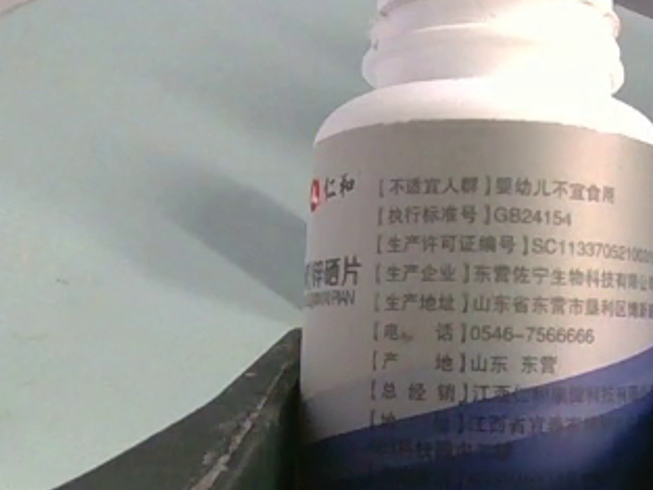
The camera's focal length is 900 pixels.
[INFO] farther one between the point at (40, 180) and the point at (576, 57): the point at (40, 180)
[INFO] proximity winner the point at (69, 134) vs the point at (491, 17): the point at (491, 17)
[INFO] nearer item, the point at (583, 238) vs the point at (55, 315): the point at (583, 238)
[INFO] depth to the point at (629, 3): 80.2 cm
